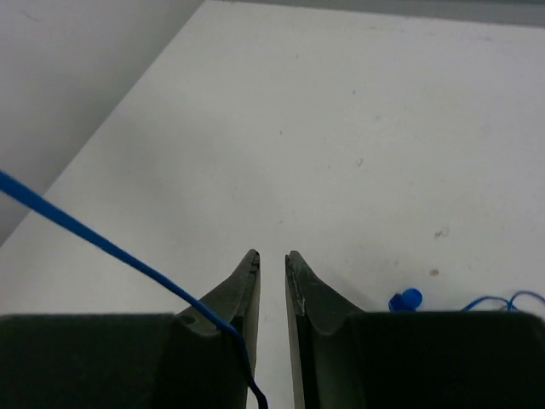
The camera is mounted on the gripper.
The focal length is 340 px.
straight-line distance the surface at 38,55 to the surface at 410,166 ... 0.630 m.
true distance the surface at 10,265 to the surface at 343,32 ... 0.571 m.
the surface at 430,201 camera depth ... 0.238 m.
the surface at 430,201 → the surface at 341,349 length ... 0.221 m.
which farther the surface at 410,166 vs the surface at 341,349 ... The surface at 410,166.
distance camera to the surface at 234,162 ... 0.358 m.
